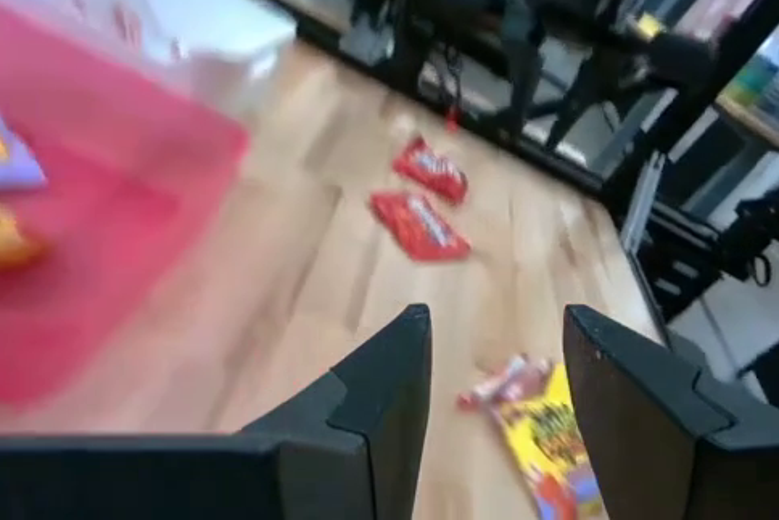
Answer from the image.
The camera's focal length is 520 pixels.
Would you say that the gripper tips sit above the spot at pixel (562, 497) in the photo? Yes.
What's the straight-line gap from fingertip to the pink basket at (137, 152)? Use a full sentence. The pink basket at (137, 152) is located 320 millimeters from the end effector's fingertips.
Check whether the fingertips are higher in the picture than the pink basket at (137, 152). No.
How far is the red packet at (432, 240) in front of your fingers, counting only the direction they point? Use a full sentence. Ignoring sideways offset, the red packet at (432, 240) is ahead of the fingertips along the approach axis by 337 millimeters.
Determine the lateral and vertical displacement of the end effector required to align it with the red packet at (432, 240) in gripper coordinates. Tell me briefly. Move 29 millimeters left and 107 millimeters down.
